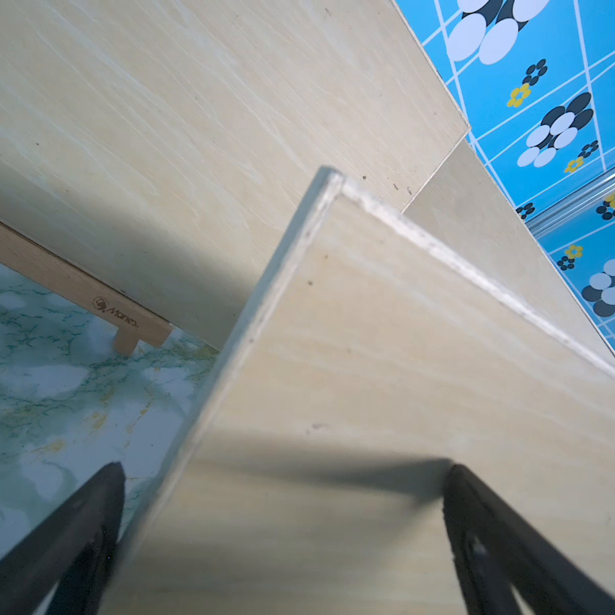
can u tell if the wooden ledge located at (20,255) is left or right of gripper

left

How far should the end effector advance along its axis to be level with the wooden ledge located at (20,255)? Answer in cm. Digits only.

16

